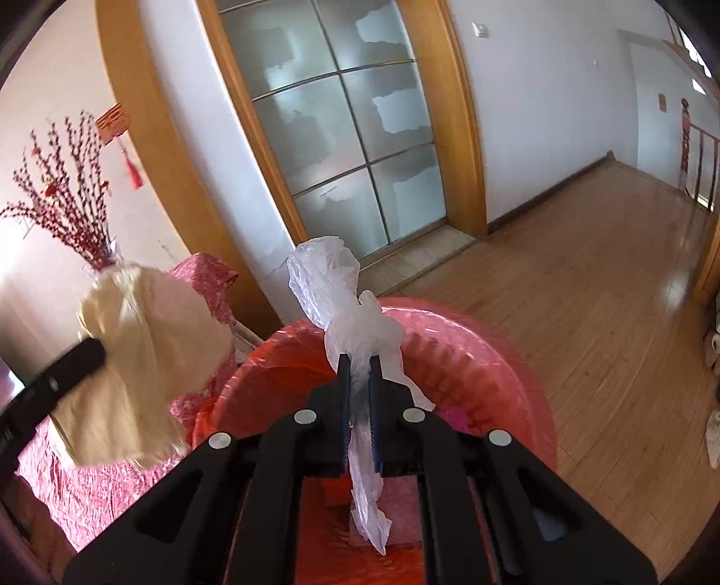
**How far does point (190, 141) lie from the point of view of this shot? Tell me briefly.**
Point (190, 141) is at a depth of 692 mm.

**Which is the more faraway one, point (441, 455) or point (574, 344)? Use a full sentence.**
Between point (441, 455) and point (574, 344), the greater distance from the camera belongs to point (574, 344).

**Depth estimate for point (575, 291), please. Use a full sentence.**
In this image, the depth of point (575, 291) is roughly 1052 mm.

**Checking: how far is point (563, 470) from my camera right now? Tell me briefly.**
Judging by eye, point (563, 470) is 569 mm from the camera.

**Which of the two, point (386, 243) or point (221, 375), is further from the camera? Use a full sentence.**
As for point (386, 243) and point (221, 375), the farther away is point (386, 243).

